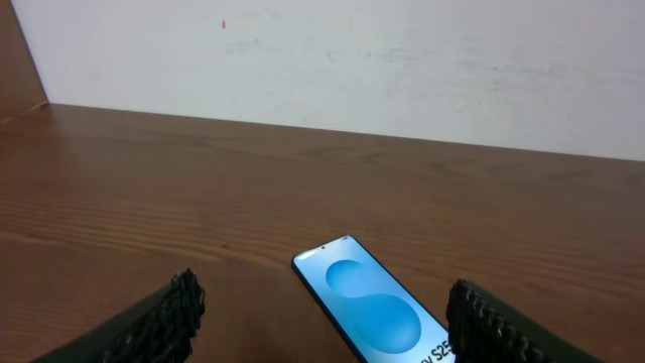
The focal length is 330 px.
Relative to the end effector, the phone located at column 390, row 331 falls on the right.
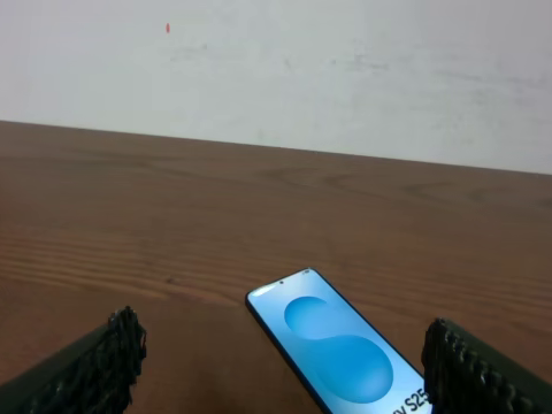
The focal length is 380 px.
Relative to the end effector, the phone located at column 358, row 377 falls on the right.
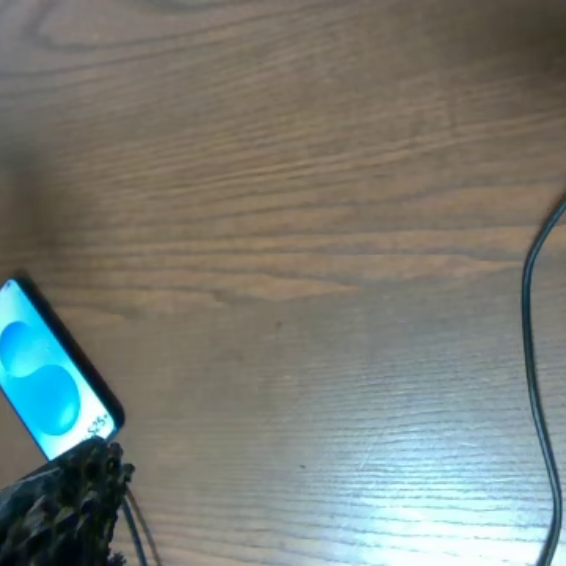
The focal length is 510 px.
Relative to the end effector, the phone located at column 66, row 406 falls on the left.
